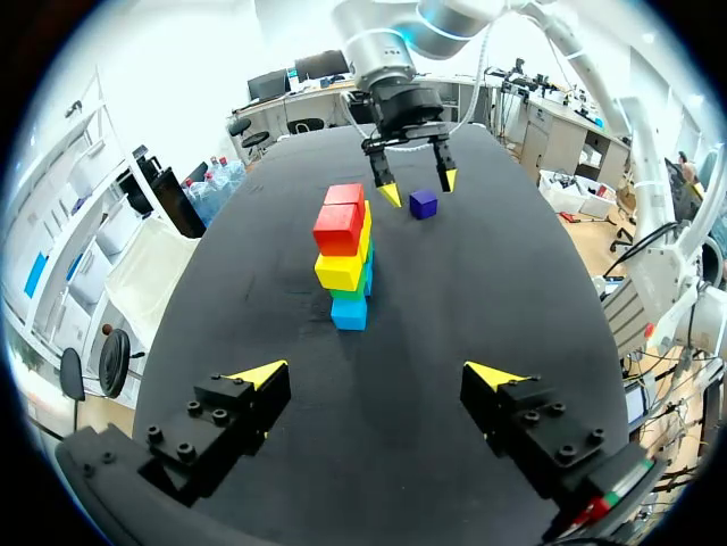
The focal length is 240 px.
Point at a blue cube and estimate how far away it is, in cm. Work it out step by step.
Location: (347, 312)
Opposite edges: (331, 314), (366, 314)
Apparent span = 366 - 331 = 35 px
Actual span ≈ 3.5 cm
Distance = focal length · actual span / apparent span = 240 · 3.5 / 35 = 24.0 cm
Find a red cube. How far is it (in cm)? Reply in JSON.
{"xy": [336, 230], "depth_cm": 17.4}
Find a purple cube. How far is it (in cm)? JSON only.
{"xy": [423, 201], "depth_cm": 32.4}
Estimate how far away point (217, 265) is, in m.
0.336
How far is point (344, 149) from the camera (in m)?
0.539
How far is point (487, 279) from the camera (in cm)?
27.2
